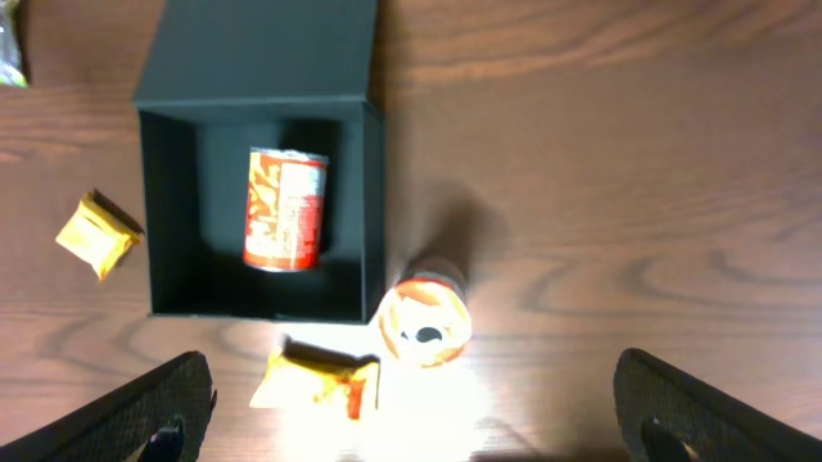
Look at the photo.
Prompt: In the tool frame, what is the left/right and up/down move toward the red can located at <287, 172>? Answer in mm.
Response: Shift 101 mm left and 29 mm down.

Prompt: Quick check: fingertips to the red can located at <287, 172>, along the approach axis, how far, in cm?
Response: 26.0 cm forward.

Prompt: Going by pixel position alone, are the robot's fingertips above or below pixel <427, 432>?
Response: The robot's fingertips appear above pixel <427, 432> in the photo.

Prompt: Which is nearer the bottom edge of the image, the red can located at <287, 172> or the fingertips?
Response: The fingertips are nearer the bottom of the image than the red can located at <287, 172>.

